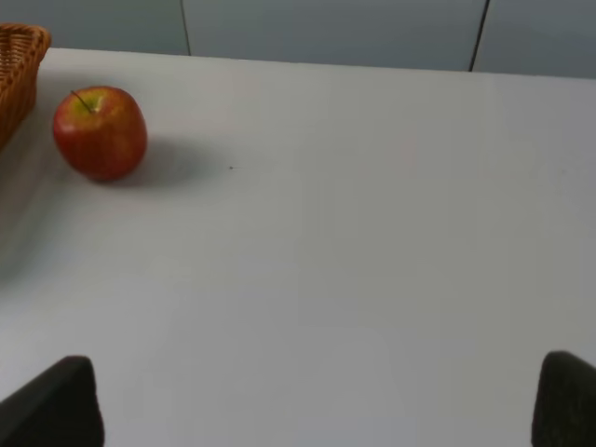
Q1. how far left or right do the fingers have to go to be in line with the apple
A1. left by 16.1 cm

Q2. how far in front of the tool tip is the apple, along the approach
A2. about 38.5 cm

